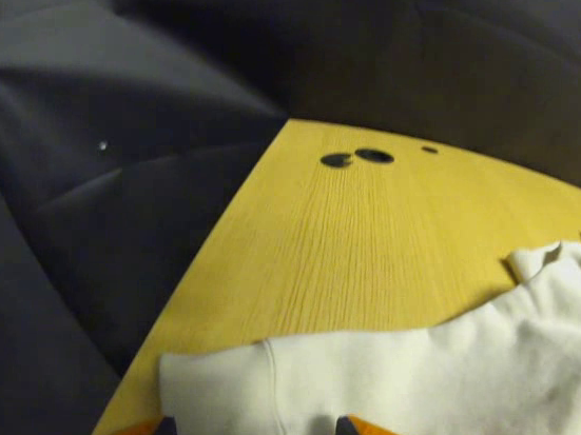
Question: I want to know how far the spot at (398, 178) is from the camera.
Answer: Its depth is about 41.6 cm.

Question: From the camera, how far is the spot at (351, 268)?
Answer: The depth is 25.7 cm.

Question: camera to the spot at (516, 325) distance pls
Answer: Roughly 19.0 cm from the viewpoint.

Question: What distance separates the spot at (352, 129) from the spot at (371, 246)?
Answer: Around 35.9 cm, point to point.

Question: How far off is the spot at (456, 166) from the spot at (516, 325)?
Answer: roughly 35.0 cm

Question: Tell me which of the spot at (371, 246) and the spot at (352, 129) sits nearer to the lens.
Answer: The nearer one is the spot at (371, 246).

Question: What's the distance between the spot at (317, 67) and the spot at (398, 178)?
Answer: About 23.1 cm, straight-line.

